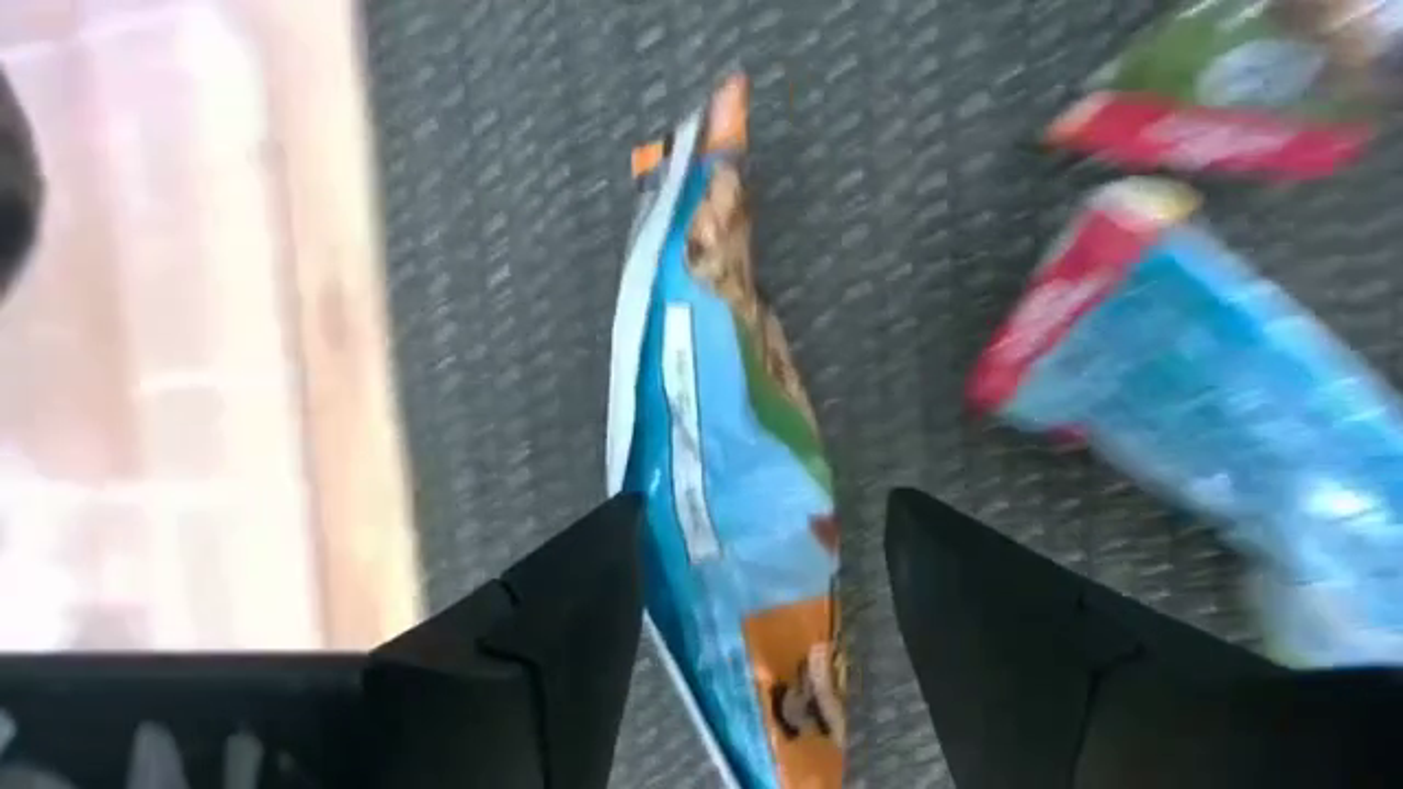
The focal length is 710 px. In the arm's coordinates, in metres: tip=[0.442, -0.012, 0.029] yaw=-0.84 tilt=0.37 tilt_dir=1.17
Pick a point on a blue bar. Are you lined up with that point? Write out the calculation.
Blue bar: at (724, 461)
Spot straight below the gripper: (772, 525)
Gap right in the picture: about -0.007 m
Gap up in the picture: about 0.010 m
Picture right, in the arm's axes = (cos(yaw), sin(yaw)) = (cos(-0.84), sin(-0.84)) = (0.667, -0.745)
Picture up, in the arm's axes = (-sin(yaw), cos(yaw)) = (0.745, 0.667)
Move = gap right * picture right + gap up * picture up = -0.007 * (0.667, -0.745) + 0.010 * (0.745, 0.667) = (0.003, 0.012) m
Target = tip + move = (0.442, -0.012) + (0.003, 0.012) = (0.445, 0.000) m
Distance to move = sqrt(0.003^2 + 0.012^2) = 0.012 m
Lined up (within 0.02 m)? 0.012 < 0.02, so yes
